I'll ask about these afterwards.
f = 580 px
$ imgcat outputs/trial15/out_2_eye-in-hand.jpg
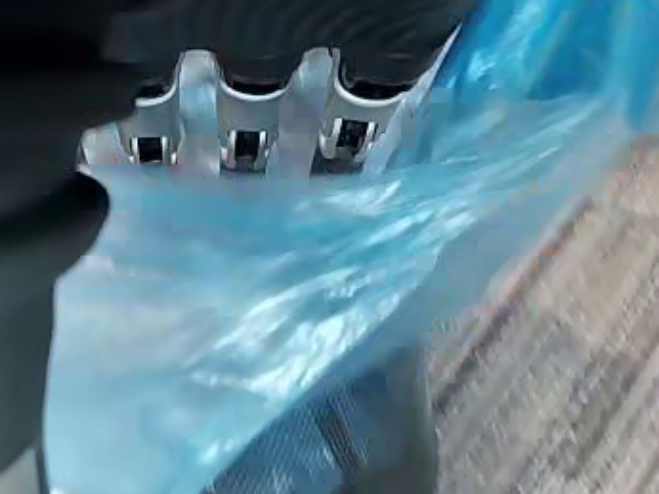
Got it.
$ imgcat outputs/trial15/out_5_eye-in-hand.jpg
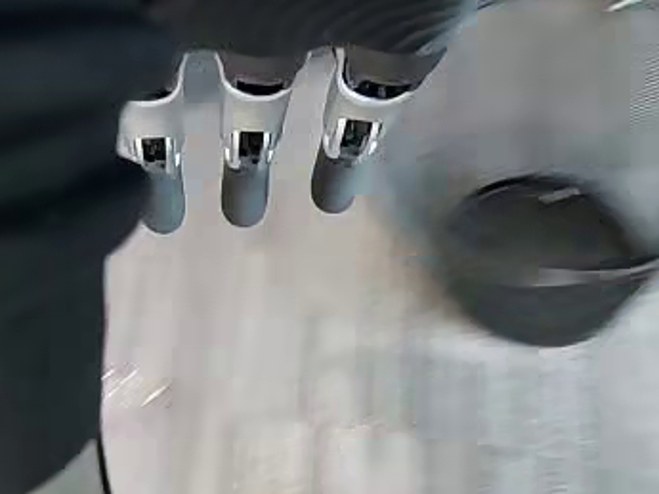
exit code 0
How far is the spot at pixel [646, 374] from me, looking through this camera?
21.0 inches.
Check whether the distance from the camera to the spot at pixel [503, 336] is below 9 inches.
No.
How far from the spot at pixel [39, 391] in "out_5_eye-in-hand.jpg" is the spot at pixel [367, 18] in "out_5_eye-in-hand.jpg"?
2.6 inches.
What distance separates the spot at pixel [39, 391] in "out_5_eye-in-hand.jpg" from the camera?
2.1 inches.
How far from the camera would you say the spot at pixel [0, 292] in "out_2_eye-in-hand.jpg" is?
2.1 inches.
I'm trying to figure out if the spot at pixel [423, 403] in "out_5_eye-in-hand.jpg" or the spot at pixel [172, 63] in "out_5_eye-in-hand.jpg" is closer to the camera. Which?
The spot at pixel [172, 63] in "out_5_eye-in-hand.jpg".
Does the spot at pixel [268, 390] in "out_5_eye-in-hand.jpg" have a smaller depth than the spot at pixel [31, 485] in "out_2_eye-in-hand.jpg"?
No.
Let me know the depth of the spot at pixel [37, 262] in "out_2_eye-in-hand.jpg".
2.2 inches.
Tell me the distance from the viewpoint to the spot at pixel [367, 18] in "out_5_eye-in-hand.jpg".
3.3 inches.
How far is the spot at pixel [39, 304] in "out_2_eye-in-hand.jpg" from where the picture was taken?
2.3 inches.
